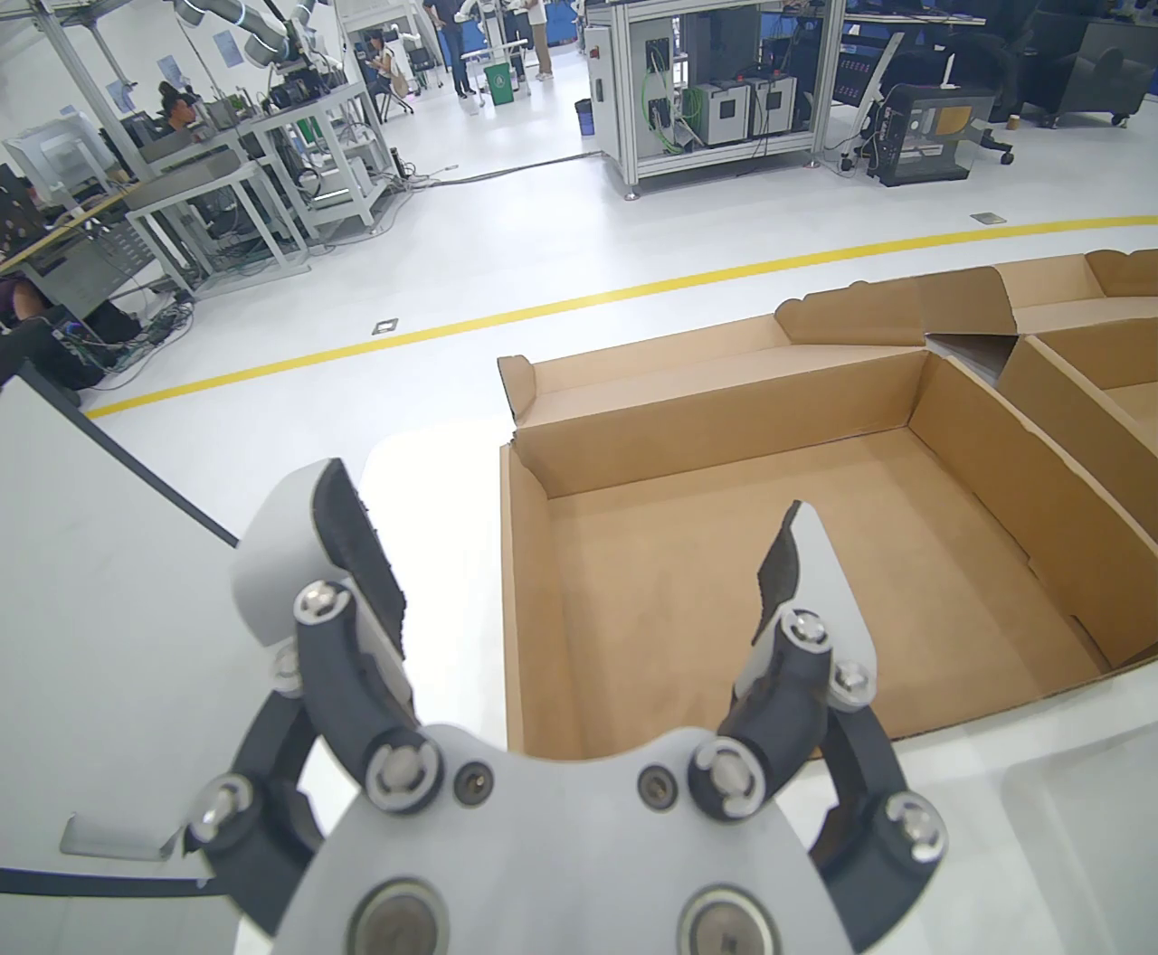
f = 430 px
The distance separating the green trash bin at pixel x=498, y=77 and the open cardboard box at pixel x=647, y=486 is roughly 6857 millimeters.
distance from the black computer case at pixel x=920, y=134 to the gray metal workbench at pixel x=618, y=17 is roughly 1717 millimeters
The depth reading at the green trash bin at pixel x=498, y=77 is 5008 millimeters.
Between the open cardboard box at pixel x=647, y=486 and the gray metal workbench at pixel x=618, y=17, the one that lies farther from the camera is the gray metal workbench.
